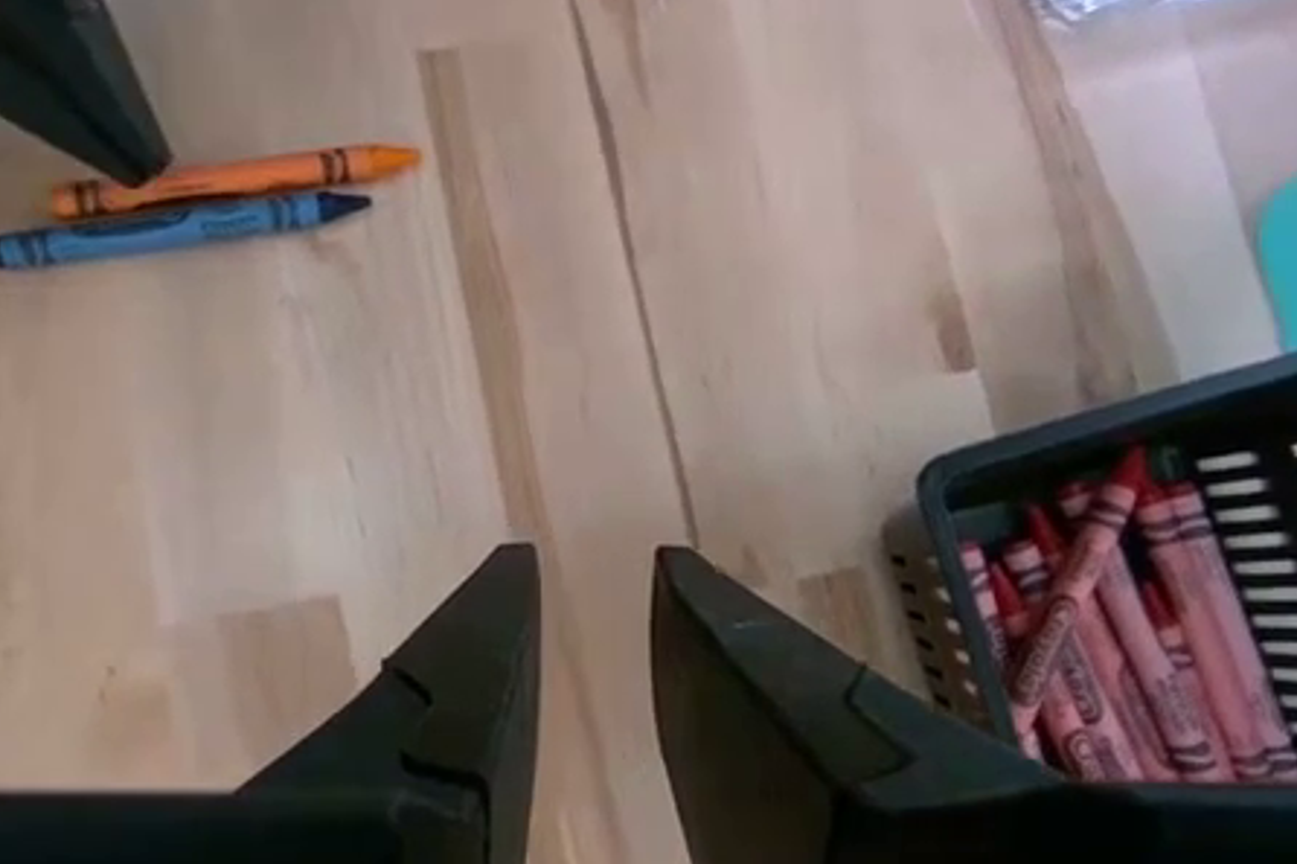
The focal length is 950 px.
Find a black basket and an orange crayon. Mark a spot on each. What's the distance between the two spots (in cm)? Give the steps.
Black basket: at (1289, 429), depth ≈ 21.9 cm
Orange crayon: at (332, 167), depth ≈ 23.7 cm
Gap in the image plane ≈ 23.6 cm
Depth gap = 23.7 - 21.9 = 1.8 cm
Straight-line distance = √(gap in the image plane² + depth gap²) = √(23.6² + 1.8²) = 23.7 cm
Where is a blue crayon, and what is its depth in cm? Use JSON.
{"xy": [222, 222], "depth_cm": 23.4}
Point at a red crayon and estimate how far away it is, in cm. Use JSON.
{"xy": [1190, 513], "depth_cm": 23.9}
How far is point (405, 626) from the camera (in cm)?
22.9
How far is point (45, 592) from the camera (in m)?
0.224
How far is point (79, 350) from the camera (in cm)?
23.2
